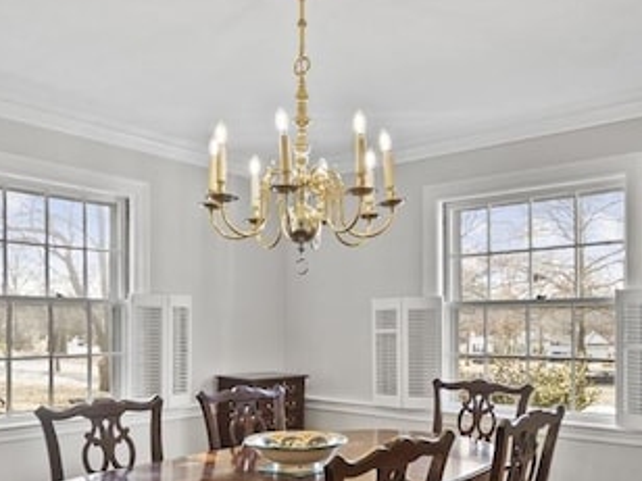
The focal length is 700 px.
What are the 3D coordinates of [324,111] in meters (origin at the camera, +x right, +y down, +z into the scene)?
(0.02, -0.72, 4.15)

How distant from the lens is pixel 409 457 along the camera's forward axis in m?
1.76

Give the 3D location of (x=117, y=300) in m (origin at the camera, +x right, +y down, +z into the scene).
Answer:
(-1.27, 0.39, 4.36)

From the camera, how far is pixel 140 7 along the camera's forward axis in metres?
2.89

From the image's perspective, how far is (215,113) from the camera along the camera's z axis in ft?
13.8

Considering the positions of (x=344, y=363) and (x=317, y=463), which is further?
(x=344, y=363)

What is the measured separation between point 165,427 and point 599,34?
328 centimetres

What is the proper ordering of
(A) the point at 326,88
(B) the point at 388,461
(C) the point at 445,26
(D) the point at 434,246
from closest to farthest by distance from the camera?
(B) the point at 388,461, (C) the point at 445,26, (A) the point at 326,88, (D) the point at 434,246

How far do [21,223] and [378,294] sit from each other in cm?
231

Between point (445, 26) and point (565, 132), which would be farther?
point (565, 132)

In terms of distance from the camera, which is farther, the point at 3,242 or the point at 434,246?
the point at 434,246

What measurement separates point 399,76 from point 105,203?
6.56 feet

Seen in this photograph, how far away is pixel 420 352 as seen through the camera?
4.55 meters

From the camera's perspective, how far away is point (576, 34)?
10.4 ft

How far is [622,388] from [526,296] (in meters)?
0.78

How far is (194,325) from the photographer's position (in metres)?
4.75

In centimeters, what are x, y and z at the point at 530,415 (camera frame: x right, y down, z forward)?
(69, 58, 225)

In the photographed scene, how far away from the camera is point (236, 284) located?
5.07 meters

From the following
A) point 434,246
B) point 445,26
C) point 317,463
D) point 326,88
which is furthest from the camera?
point 434,246

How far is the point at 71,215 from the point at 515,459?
307 cm

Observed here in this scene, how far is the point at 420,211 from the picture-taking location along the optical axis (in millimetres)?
4722

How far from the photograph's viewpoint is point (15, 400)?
3844 millimetres

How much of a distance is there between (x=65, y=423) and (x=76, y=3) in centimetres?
235
